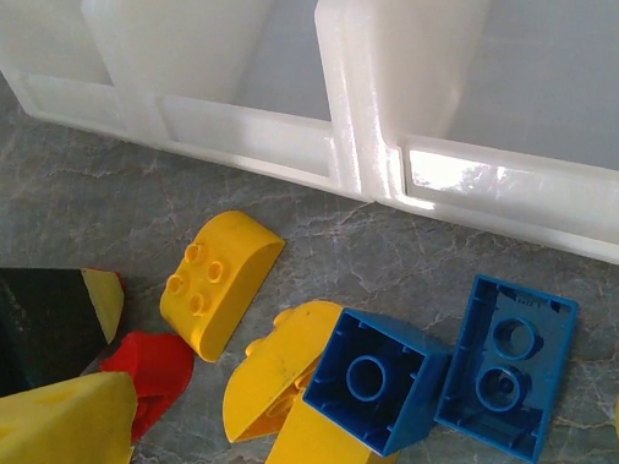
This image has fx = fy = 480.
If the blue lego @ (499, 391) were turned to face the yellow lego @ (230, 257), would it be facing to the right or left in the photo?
Left
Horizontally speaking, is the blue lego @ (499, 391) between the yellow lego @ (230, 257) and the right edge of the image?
Yes
